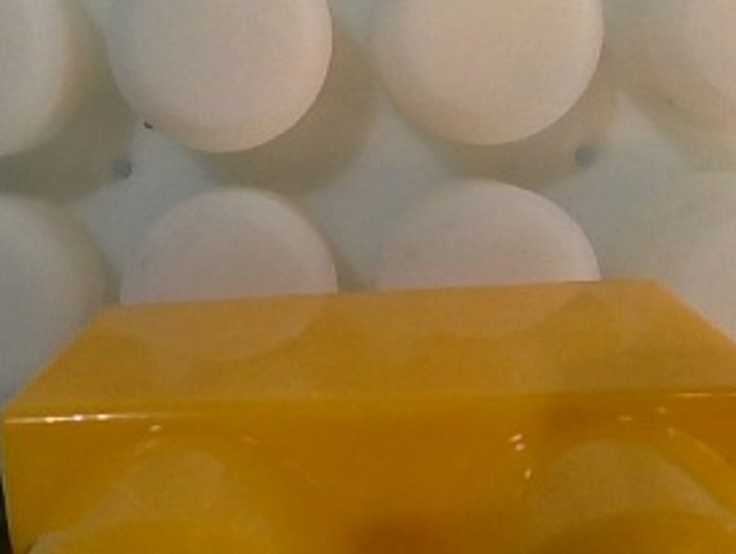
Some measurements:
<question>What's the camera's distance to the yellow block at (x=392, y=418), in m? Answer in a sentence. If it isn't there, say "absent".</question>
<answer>The distance between the lens and the yellow block at (x=392, y=418) is 0.077 m.</answer>
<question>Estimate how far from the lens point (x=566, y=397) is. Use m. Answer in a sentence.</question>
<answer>Point (x=566, y=397) lies at roughly 0.078 m from the camera.</answer>
